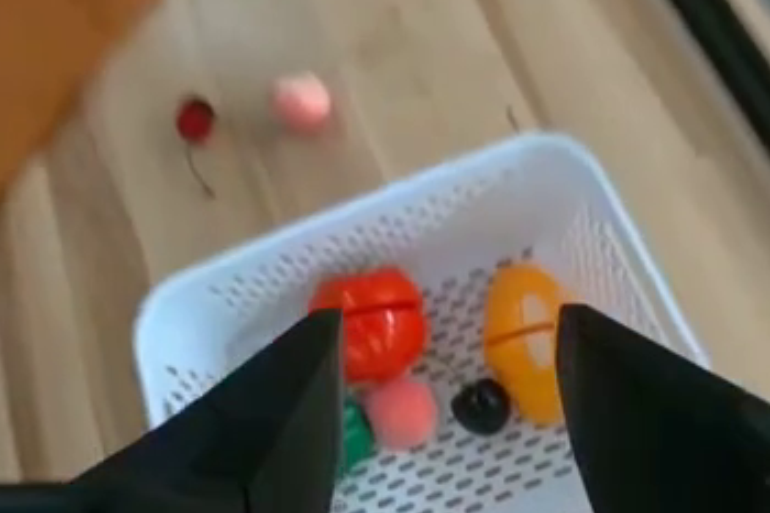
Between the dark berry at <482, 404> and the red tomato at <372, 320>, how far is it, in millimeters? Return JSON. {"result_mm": 64}
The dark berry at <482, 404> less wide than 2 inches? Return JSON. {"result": true}
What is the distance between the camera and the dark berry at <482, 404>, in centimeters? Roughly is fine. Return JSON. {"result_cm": 32}
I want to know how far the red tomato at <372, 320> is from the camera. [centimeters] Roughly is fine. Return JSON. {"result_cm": 30}
